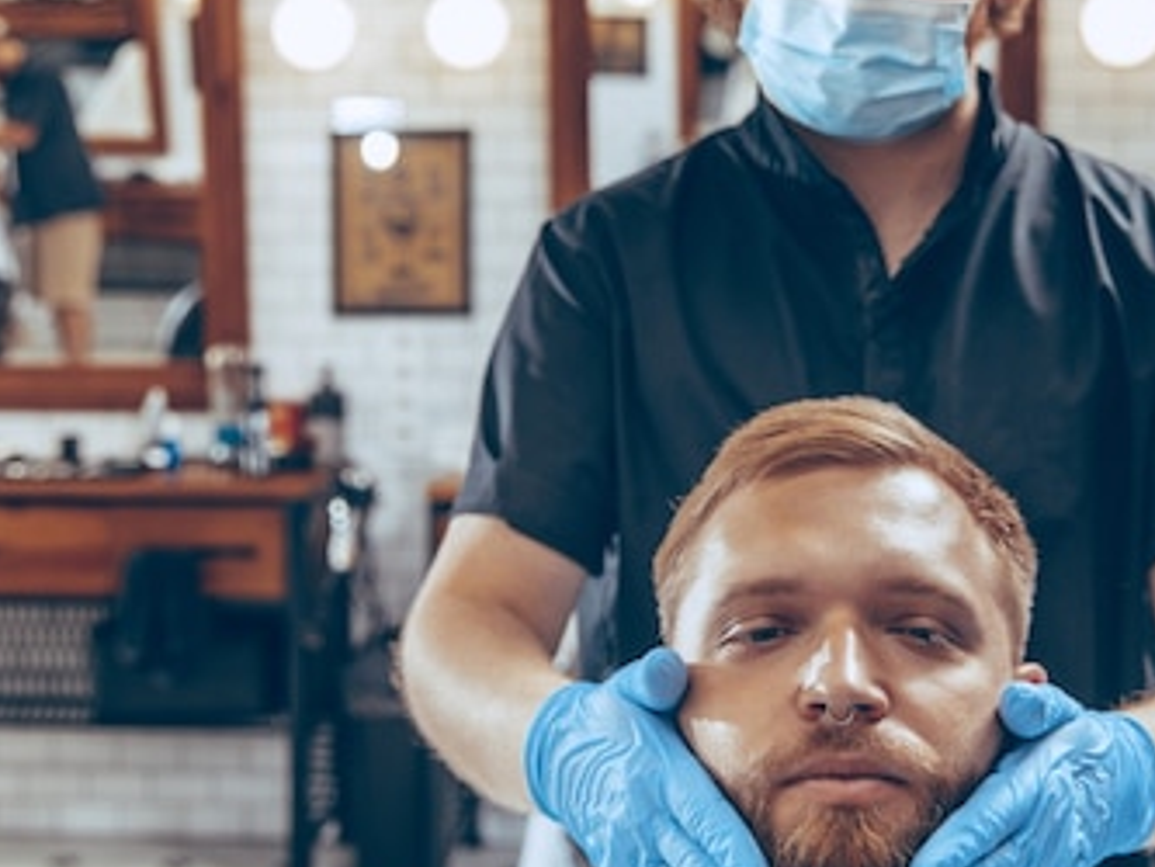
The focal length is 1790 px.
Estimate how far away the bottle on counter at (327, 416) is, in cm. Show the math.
Edges: (327, 363), (329, 469)
True span ~ 23.8 cm
Span in pixels = sqrt((329 - 327)**2 + (469 - 363)**2) = 106 px
Distance from the camera = focal length * true span / span in pixels = 1790 * 23.8 / 106 = 401.9 cm
